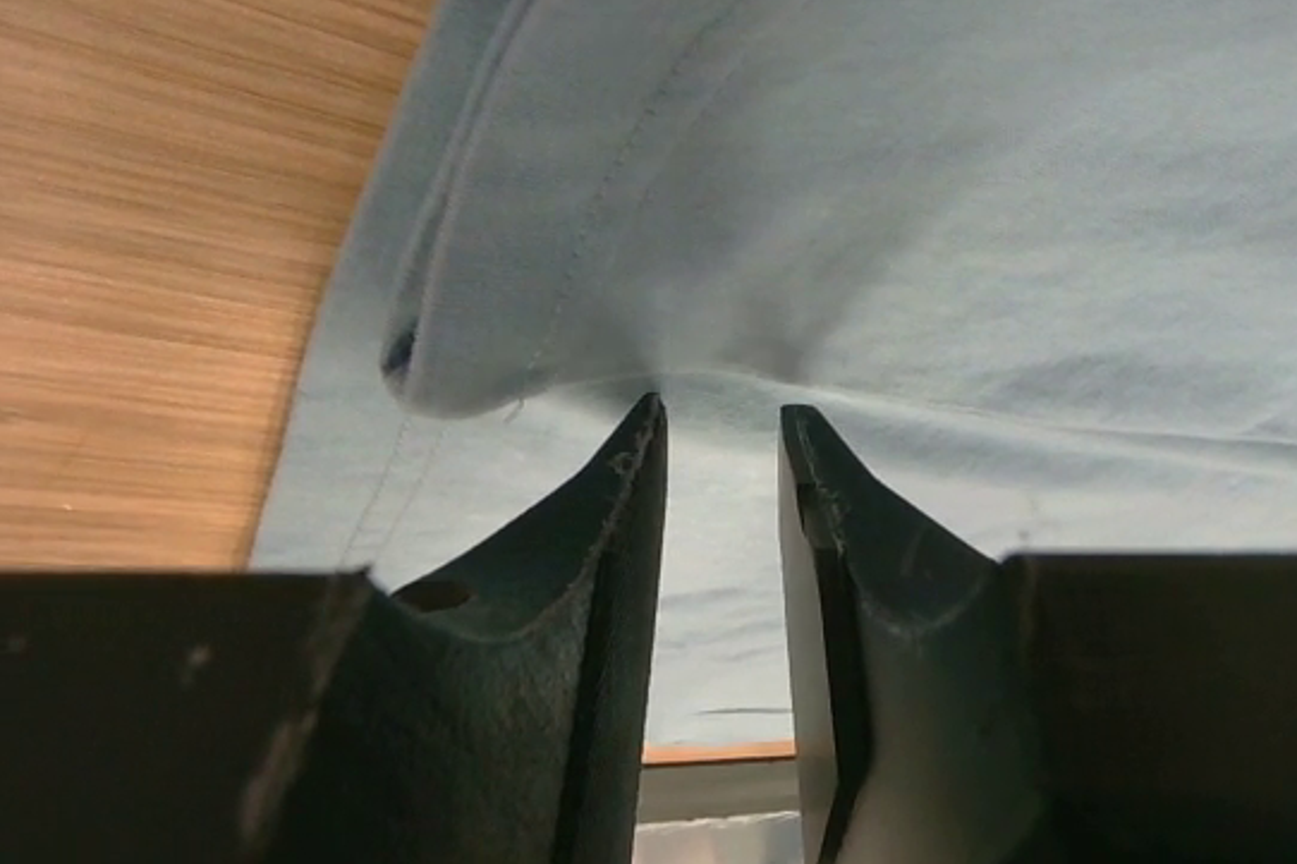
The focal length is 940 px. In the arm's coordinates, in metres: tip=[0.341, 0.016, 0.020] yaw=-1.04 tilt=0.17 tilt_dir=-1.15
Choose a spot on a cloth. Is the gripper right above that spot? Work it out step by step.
Cloth: at (1015, 94)
Where the gripper would land: (718, 369)
Error right in the image ≈ 0.038 m
Error up in the image ≈ 0.053 m
Image right, in the arm's axes = (cos(yaw), sin(yaw)) = (cos(-1.04), sin(-1.04)) = (0.506, -0.862)
Image up, in the arm's axes = (-sin(yaw), cos(yaw)) = (0.862, 0.506)
Move = error right × image right + error up × image up = 0.038 × (0.506, -0.862) + 0.053 × (0.862, 0.506) = (0.065, -0.006) m
Goal = tip + move = (0.341, 0.016) + (0.065, -0.006) = (0.406, 0.010) m
Length of the move = √(0.065² + (-0.006)²) = 0.065 m
Lined up (within 0.02 m)? 0.065 ≥ 0.02, so no
